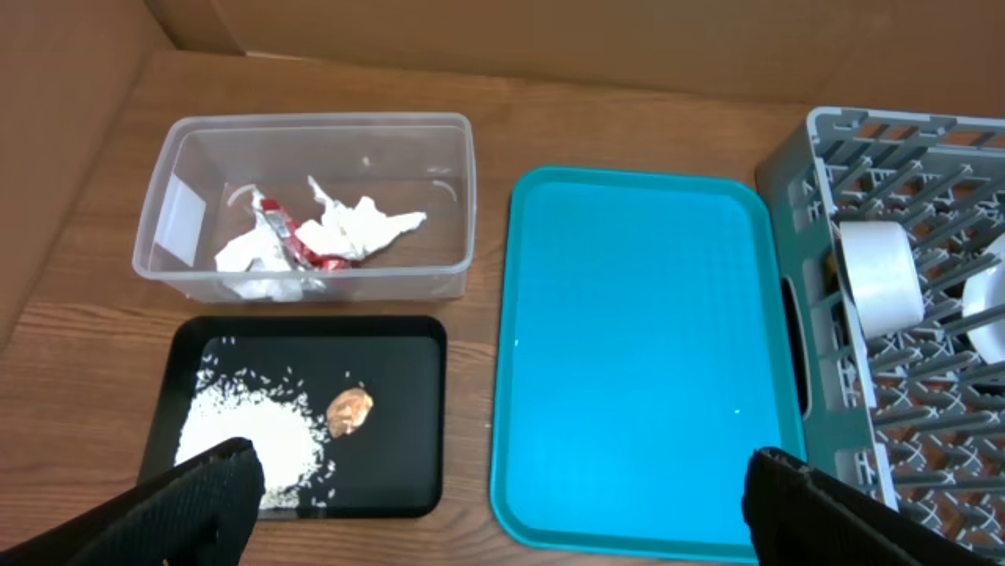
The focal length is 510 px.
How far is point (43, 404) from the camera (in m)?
0.508
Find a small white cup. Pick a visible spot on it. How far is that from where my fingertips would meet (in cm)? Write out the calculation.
Where the fingertips would meet: at (498, 464), depth: about 9.5 cm
Small white cup: at (881, 269), depth: about 44.7 cm
Ahead = object depth - fingertip depth = 44.7 - 9.5 = 35.2 cm
Right of the fingertips: about 33.5 cm
Down from the fingertips: about -4.6 cm
Straight-line distance = sqrt(ahead^2 + right^2 + down^2) = sqrt(35.2^2 + 33.5^2 + (-4.6)^2) = 48.8 cm
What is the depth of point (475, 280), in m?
0.572
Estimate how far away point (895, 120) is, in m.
0.553
